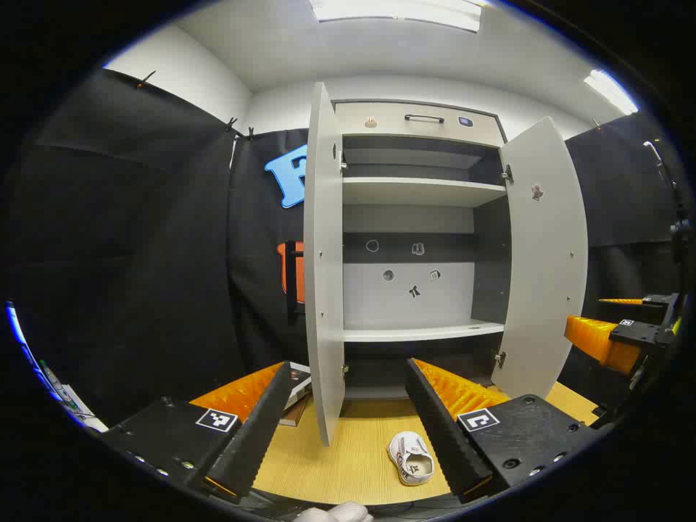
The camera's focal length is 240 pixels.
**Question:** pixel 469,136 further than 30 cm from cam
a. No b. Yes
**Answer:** b

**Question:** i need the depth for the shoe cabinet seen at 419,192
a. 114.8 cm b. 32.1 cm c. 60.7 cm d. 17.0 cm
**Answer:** c

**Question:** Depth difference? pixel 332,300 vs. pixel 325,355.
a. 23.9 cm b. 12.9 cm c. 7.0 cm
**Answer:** c

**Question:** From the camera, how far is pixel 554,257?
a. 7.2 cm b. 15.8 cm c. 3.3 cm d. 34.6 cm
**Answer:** d

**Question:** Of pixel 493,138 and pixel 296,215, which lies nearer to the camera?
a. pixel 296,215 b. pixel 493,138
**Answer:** b

